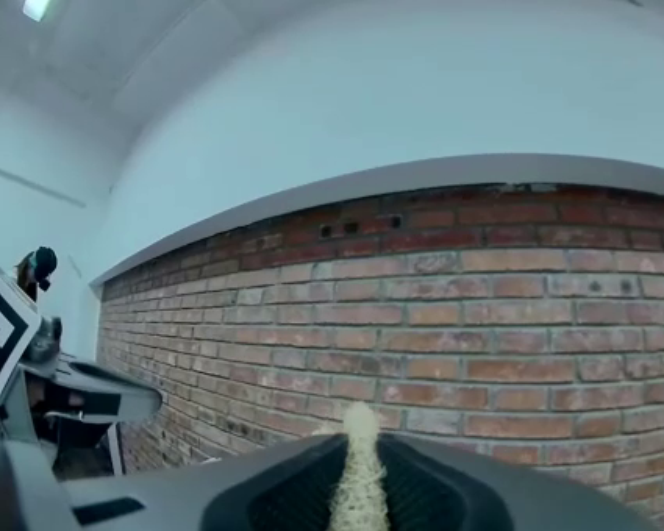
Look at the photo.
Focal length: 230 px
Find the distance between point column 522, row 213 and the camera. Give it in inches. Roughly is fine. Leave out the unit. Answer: 17
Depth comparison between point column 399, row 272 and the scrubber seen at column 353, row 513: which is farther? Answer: point column 399, row 272
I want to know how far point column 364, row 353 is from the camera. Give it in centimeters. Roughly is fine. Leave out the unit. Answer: 50
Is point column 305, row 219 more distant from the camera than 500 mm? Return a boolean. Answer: true
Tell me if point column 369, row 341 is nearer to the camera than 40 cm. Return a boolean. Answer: false
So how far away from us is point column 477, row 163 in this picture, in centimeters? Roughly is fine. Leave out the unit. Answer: 41
